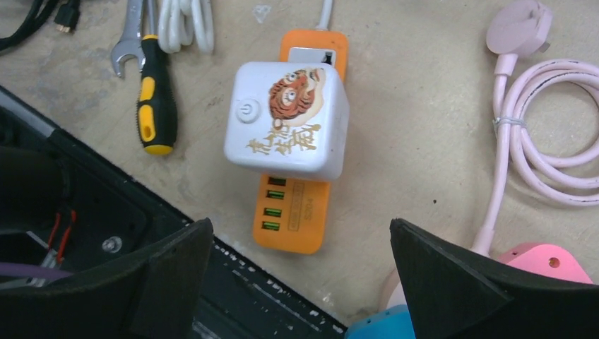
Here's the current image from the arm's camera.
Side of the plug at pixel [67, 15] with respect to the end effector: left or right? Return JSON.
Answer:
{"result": "left"}
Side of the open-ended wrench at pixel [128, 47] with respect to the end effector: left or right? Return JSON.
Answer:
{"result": "left"}
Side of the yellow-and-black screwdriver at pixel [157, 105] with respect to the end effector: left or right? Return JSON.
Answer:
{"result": "left"}
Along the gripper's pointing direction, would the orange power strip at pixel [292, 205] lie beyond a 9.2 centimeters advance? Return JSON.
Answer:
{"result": false}
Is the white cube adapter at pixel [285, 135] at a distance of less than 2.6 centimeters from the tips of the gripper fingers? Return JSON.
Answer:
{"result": false}
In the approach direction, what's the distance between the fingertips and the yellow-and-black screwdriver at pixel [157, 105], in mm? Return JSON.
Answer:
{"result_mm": 119}
